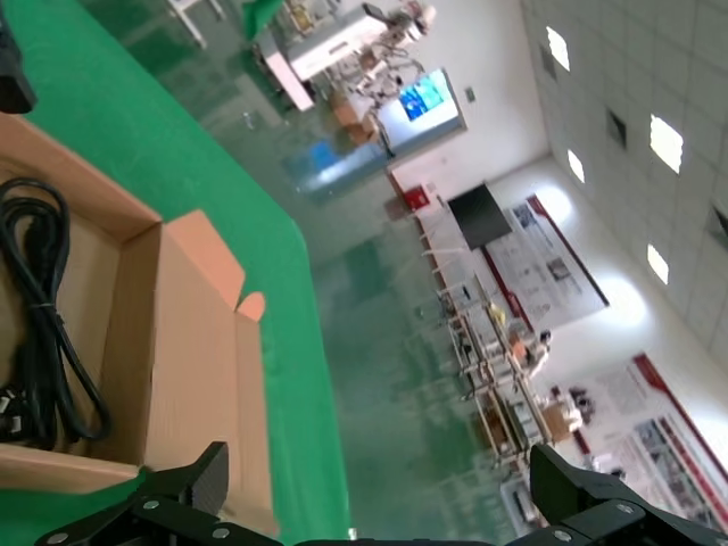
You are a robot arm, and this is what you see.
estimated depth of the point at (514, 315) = 5.42 meters.
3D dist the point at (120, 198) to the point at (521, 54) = 6.80 meters.
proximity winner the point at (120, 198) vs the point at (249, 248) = The point at (120, 198).
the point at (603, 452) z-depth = 4.27 meters.
